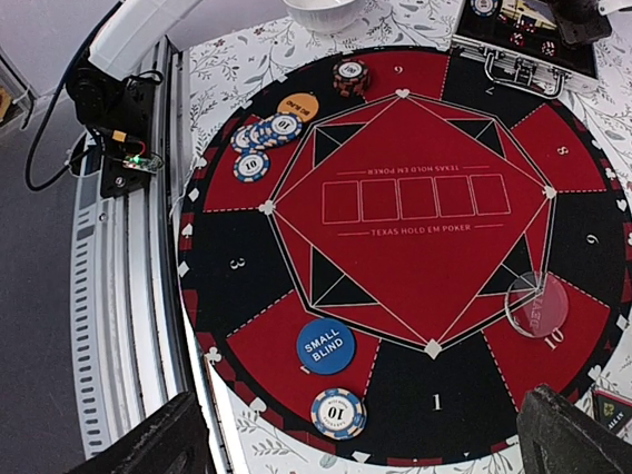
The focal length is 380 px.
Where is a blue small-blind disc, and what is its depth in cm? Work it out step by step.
Position in the image: (325, 346)
Endpoints: (297, 346), (354, 346)
Size in the image = 354 − 297 = 57 px
Actual size ≈ 4.7 cm
Distance = focal length × actual size / size in the image = 380 × 4.7 / 57 = 31.3 cm
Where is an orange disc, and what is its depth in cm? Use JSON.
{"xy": [297, 107], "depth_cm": 42.2}
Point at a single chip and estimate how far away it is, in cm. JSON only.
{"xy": [339, 413], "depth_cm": 26.8}
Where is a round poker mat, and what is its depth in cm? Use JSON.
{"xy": [406, 213], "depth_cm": 35.9}
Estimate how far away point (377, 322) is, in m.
0.31
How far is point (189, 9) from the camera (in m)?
0.28
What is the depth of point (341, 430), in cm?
26.2
